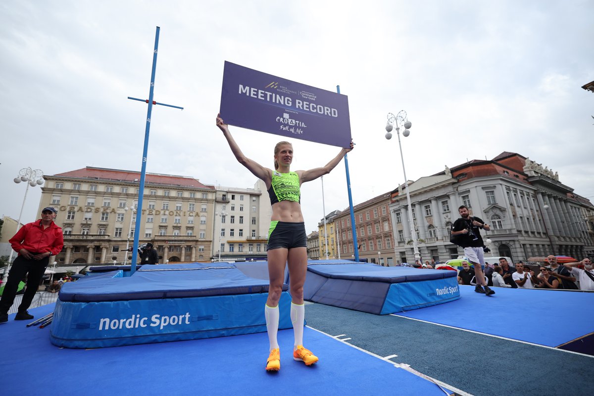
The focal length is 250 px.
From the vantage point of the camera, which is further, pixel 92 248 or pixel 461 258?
pixel 92 248

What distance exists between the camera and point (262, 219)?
165ft

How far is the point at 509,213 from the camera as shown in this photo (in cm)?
2912

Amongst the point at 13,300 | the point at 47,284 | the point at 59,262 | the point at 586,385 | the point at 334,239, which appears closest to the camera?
the point at 586,385

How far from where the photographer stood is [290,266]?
2529mm

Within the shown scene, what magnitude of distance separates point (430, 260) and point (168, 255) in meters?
40.0

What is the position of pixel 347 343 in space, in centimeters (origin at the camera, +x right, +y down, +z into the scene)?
(56, 161, 278)

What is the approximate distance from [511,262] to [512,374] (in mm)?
33332

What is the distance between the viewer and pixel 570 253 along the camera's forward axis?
37656 mm

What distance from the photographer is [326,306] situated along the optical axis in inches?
209

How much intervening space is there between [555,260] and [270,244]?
975 centimetres

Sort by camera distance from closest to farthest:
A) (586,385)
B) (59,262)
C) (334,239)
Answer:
(586,385) < (59,262) < (334,239)

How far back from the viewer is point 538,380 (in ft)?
5.90

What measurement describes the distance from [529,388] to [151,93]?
26.2ft

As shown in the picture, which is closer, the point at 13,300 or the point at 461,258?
the point at 13,300

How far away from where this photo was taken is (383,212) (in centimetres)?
4325

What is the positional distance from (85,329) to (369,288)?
4253 millimetres

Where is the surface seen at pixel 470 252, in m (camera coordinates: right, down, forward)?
(3.91, 1.22, 5.66)

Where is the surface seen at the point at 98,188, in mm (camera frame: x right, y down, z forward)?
(-32607, -1588, 41281)

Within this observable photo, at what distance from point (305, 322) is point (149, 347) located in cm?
211

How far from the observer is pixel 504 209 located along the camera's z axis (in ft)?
95.7

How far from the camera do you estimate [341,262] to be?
26.8 feet
